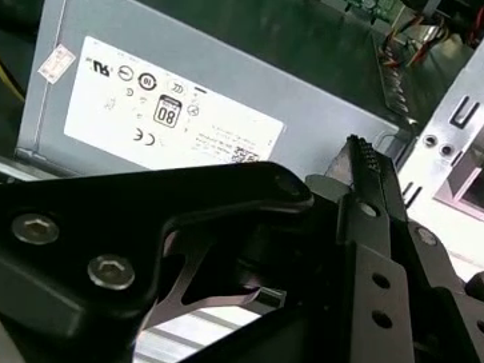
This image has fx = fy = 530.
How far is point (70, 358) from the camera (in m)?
0.073
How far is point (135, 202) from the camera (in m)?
0.092
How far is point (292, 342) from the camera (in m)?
0.084
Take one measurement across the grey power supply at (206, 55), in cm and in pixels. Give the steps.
Physical span ≈ 15.2 cm
Opposite edges: (37, 54), (375, 56)
Span in pixels = √((375 - 37)² + (56 - 54)²) = 338 px
